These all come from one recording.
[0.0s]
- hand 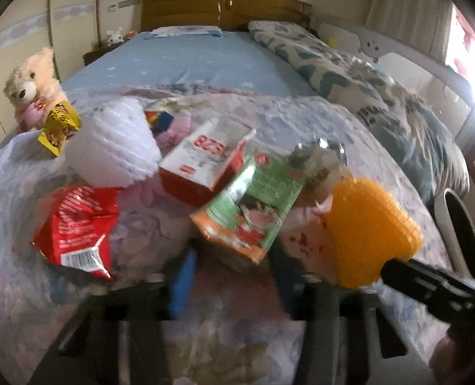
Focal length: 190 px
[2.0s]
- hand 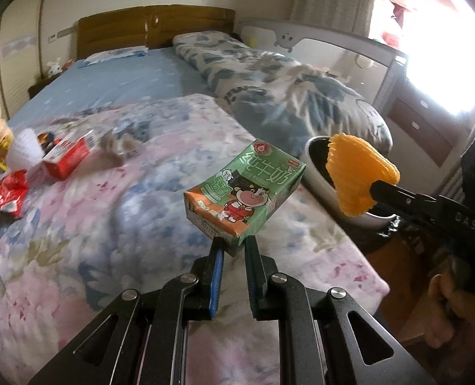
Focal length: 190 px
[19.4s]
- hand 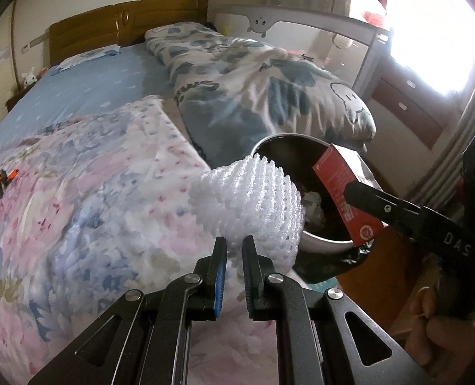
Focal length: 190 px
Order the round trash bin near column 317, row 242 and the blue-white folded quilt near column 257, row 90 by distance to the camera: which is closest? The round trash bin
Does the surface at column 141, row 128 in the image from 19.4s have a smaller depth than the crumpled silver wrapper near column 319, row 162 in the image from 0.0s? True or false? False
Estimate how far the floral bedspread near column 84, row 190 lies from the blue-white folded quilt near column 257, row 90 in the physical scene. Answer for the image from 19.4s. Roughly 15.2 in
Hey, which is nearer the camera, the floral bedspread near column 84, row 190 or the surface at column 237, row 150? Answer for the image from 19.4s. The floral bedspread near column 84, row 190
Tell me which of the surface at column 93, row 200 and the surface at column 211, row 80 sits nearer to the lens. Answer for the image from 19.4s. The surface at column 93, row 200
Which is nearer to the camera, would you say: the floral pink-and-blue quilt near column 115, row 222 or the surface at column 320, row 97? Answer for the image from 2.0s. The floral pink-and-blue quilt near column 115, row 222
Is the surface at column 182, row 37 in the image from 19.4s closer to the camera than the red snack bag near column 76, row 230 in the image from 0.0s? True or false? False
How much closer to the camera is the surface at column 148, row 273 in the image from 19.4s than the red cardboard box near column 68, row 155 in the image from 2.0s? 1.5 in
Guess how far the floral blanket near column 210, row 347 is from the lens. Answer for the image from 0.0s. Roughly 3.6 in
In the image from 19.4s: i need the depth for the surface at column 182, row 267 Roughly 6.4 in
